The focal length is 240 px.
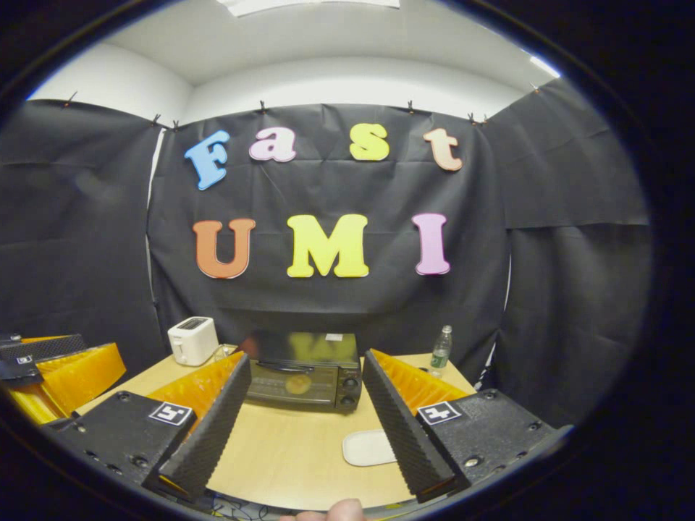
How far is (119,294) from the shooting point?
0.624 metres

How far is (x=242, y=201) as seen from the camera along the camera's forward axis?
0.948 metres

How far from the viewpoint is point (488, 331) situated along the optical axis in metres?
0.972

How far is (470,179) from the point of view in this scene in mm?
1020

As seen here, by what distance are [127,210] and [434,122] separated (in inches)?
66.55

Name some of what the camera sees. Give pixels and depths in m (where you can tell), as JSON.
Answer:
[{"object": "black electric oven", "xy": [317, 394], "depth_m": 0.499}, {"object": "clear bottle", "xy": [440, 349]}, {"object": "white plate", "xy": [368, 446]}, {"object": "white toaster", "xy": [193, 340], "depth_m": 0.613}]

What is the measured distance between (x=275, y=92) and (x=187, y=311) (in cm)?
146.7

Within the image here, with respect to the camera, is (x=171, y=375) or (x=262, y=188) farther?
(x=262, y=188)

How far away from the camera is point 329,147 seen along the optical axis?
1.035 meters

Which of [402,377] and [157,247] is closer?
[402,377]

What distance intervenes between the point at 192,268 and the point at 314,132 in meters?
0.972

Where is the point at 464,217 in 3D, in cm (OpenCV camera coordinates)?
(58.3, -23.6, 102.2)

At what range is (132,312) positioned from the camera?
66.6cm

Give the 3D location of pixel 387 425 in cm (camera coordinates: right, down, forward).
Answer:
(2.5, 9.1, 8.6)

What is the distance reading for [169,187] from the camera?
78.6cm

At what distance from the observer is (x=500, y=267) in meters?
0.994

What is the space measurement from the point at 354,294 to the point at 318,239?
31.4 cm
